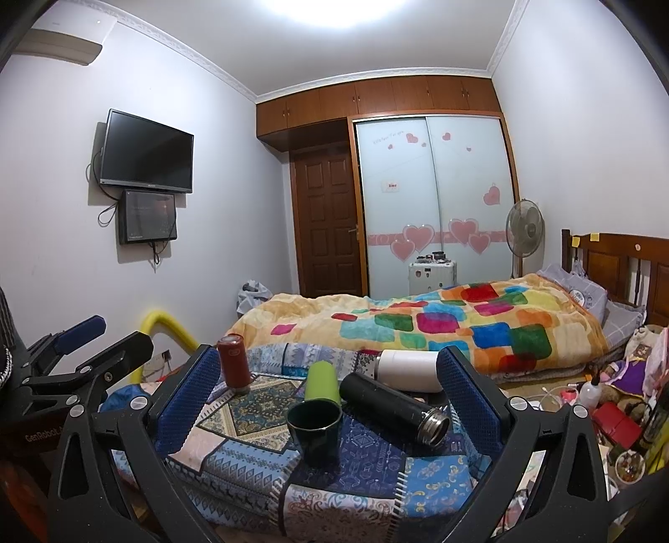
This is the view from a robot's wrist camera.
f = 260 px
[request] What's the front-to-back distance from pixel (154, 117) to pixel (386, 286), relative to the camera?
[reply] About 1.19m.
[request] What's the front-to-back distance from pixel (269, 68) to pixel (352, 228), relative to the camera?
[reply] About 1.13m.
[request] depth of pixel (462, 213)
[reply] About 2.02m.
